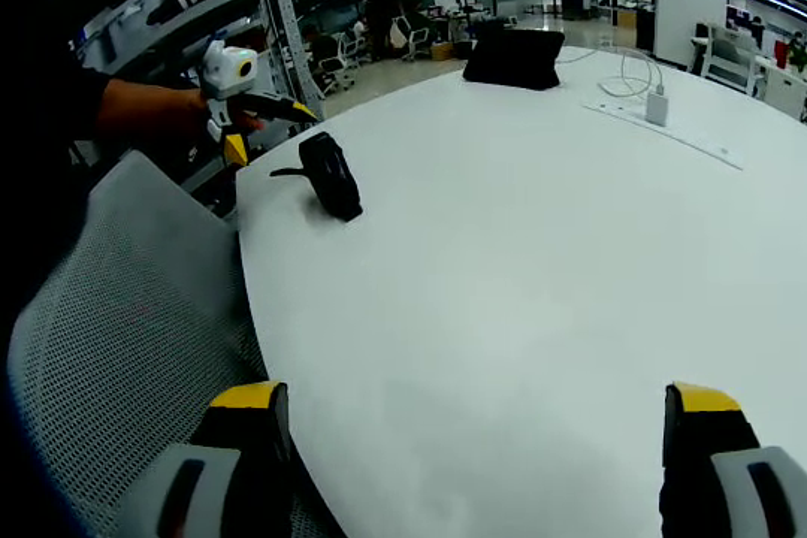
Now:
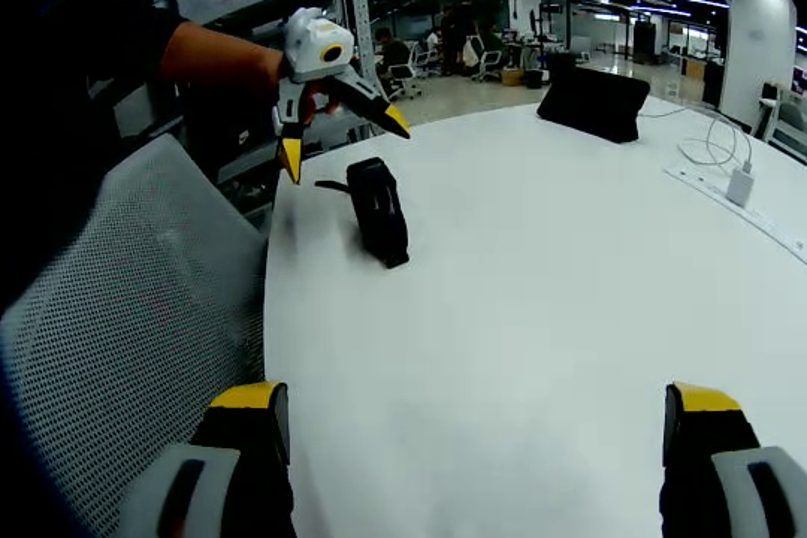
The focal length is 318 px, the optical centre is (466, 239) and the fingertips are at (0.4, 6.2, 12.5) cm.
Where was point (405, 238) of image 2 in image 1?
[357, 194]
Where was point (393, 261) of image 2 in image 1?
[350, 214]
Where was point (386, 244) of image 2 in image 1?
[341, 203]
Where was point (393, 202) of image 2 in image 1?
[342, 166]
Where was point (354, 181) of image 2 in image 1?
[306, 154]
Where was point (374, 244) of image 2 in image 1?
[331, 204]
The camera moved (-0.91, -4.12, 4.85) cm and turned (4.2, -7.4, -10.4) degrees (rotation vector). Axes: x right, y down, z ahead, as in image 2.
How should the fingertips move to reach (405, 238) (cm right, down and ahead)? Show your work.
Match in image 1: (357, 194)
Lens distortion: too large to triangulate
Depth ~ 30.8 cm
Right of the camera = (x - centre x) * depth / focal length = (405 - 466) * 30.8 / 318 = -5.9 cm
Down from the camera = (y - centre y) * depth / focal length = (238 - 239) * 30.8 / 318 = -0.1 cm
Offset = (right, down, depth) - fingertips = (-5.9, -0.1, 30.8) - (0.4, 6.2, 12.5) = (-6.3, -6.3, 18.3) cm
If I closed now, would that point be between the fingertips? no
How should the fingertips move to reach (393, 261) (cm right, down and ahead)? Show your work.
Match in image 1: (350, 214)
Lens distortion: small
Corrected for the turn = (350, 214) rotated by (-4.2, 7.4, 10.4) degrees = (399, 222)
Disparity in y = 222 - 261 = -39 px
Pixels from centre = 222 - 239 = -17 px
Depth = (focal length * move down - pixels from centre * move ahead) / disparity = (318 * (-4.12) - (-17) * 4.85) / (-39) = (-1310.16 - (-82.45)) / (-39) = -1227.71 / (-39) = 31.5 cm
Right of the camera = (x - centre x) * depth / focal length = (393 - 466) * 31.5 / 318 = -7.2 cm
Down from the camera = (y - centre y) * depth / focal length = (261 - 239) * 31.5 / 318 = 2.2 cm
Offset = (right, down, depth) - fingertips = (-7.2, 2.2, 31.5) - (0.4, 6.2, 12.5) = (-7.6, -4.0, 19.0) cm
If I closed now, would that point be between the fingertips? no
